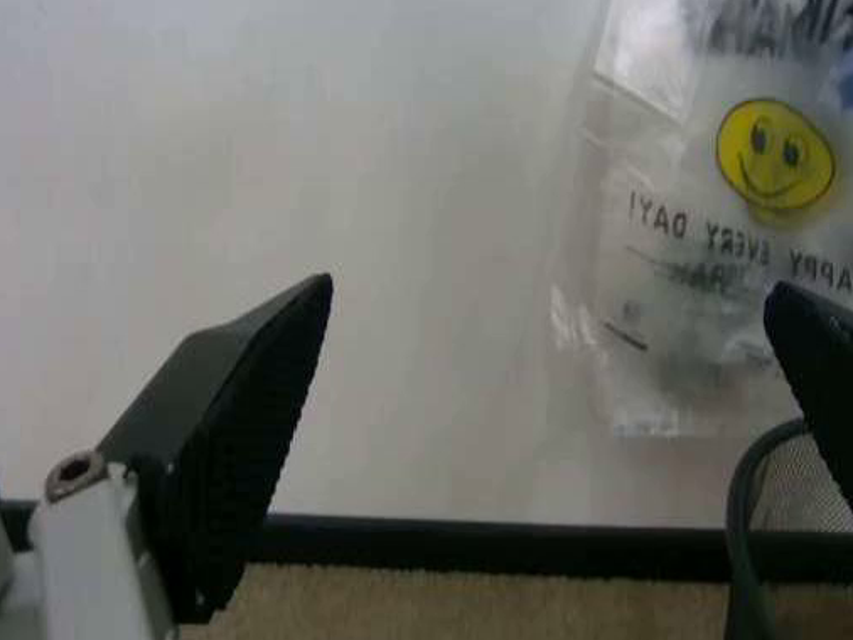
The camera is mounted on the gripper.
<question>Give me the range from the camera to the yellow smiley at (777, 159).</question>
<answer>Estimated at 43.5 centimetres.</answer>
